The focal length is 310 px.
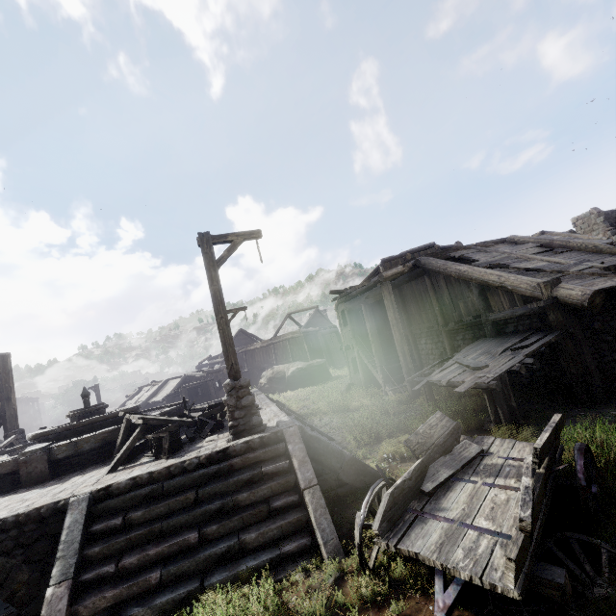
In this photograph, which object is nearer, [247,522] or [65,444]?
[247,522]

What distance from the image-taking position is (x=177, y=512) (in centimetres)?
516

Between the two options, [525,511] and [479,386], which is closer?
[525,511]

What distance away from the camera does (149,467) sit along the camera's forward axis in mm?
6215

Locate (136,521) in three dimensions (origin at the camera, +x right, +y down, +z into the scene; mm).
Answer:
(-2774, 3442, 4973)

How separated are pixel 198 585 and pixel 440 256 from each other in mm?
13321

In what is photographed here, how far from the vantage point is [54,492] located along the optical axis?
616cm

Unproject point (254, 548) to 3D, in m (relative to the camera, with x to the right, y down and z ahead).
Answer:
(-0.81, 3.66, 4.70)

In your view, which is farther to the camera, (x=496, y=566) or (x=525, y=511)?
(x=496, y=566)

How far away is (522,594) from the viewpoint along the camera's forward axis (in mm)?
2664

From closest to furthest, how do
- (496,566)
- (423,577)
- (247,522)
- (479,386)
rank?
(496,566) → (423,577) → (247,522) → (479,386)

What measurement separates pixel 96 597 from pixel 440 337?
12.9 metres

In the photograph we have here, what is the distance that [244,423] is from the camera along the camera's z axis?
6.60 metres

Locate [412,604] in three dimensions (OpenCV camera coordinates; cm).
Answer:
(116, 331, 343)

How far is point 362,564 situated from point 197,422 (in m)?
5.54

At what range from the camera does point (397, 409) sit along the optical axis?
11250mm

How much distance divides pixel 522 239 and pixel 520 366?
895 centimetres

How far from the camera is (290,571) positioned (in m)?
4.34

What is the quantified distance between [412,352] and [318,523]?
12.2 meters

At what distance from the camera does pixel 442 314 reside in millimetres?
12961

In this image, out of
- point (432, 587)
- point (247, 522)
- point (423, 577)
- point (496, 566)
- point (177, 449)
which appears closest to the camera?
point (496, 566)

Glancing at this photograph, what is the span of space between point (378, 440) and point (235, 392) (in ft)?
15.3

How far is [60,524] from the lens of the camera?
5.05 m
